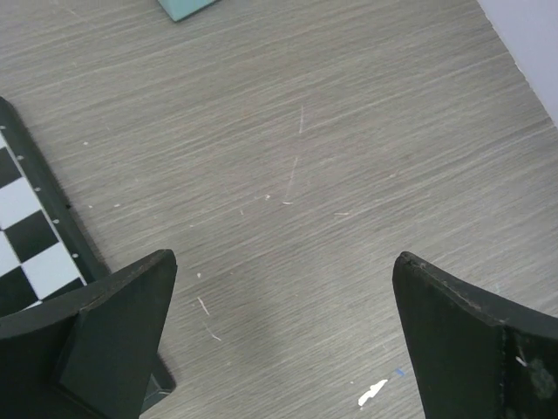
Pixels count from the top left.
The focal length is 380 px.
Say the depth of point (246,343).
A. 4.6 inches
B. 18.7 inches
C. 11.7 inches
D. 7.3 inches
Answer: C. 11.7 inches
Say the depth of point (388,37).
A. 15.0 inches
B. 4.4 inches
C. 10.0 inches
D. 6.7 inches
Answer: A. 15.0 inches
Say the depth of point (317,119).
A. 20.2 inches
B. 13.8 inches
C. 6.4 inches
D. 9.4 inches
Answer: B. 13.8 inches
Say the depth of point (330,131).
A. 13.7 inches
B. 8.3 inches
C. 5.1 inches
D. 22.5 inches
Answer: A. 13.7 inches
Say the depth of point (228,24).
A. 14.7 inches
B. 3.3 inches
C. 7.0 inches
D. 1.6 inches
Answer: A. 14.7 inches
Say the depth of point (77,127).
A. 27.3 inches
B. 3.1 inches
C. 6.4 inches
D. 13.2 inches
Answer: D. 13.2 inches
